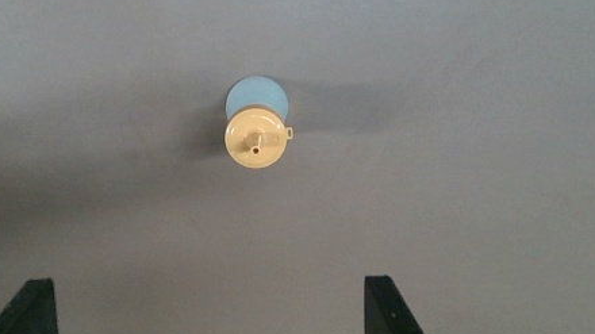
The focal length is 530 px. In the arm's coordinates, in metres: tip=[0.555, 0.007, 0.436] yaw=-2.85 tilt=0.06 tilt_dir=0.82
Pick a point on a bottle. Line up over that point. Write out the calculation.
Bottle: pixel (257, 125)
Spot straight below the gripper: (249, 114)
Gap right in the picture ~ 0.008 m
Gap up in the picture ~ -0.009 m
Picture right, in the arm's axes = (cos(yaw), sin(yaw)) = (cos(-2.85), sin(-2.85)) = (-0.958, -0.287)
Picture up, in the arm's axes = (-sin(yaw), cos(yaw)) = (0.287, -0.958)
Move = gap right * picture right + gap up * picture up = 0.008 * (-0.958, -0.287) + (-0.009) * (0.287, -0.958) = (-0.010, 0.006) m
Goal = tip + move = (0.555, 0.007) + (-0.010, 0.006) = (0.545, 0.013) m
Distance to move = sqrt((-0.010)**2 + 0.006**2) = 0.012 m
Lined up before the move (within 0.02 m)? 0.012 < 0.02, so yes
